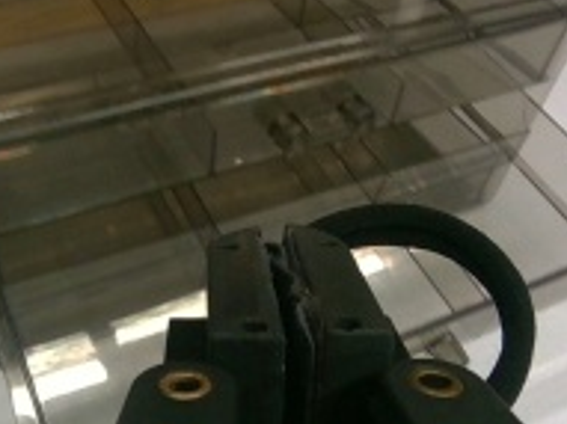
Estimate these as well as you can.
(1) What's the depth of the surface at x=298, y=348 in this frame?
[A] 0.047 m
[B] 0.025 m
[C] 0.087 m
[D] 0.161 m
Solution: [C]
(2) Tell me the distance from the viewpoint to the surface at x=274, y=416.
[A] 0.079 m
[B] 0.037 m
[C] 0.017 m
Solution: [A]
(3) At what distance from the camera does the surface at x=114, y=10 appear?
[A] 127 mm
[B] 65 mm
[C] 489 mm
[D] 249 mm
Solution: [D]
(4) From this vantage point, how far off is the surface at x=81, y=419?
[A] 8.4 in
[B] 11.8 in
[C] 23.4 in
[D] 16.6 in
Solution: [A]
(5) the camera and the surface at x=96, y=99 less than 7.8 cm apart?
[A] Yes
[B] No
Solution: [B]
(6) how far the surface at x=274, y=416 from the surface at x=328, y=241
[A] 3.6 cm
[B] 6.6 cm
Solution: [A]
